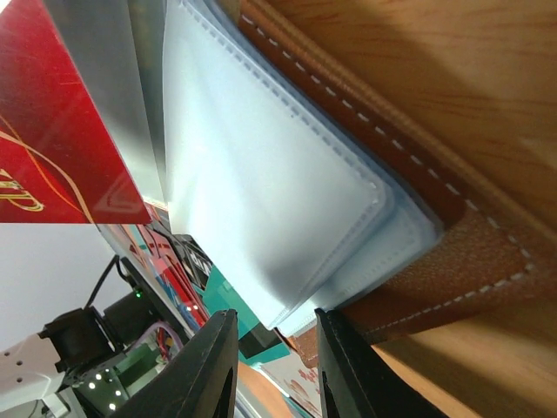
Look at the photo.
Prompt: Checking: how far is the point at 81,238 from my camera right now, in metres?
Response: Close to 0.724 m.

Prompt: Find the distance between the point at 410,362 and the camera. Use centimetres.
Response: Maybe 8.2 cm.

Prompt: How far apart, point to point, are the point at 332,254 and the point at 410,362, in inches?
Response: 1.6 in or so.

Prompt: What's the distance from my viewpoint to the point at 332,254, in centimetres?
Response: Somewhere near 6.5 cm.

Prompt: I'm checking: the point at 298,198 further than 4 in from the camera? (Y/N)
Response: N

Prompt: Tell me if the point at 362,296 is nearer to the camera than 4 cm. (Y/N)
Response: N

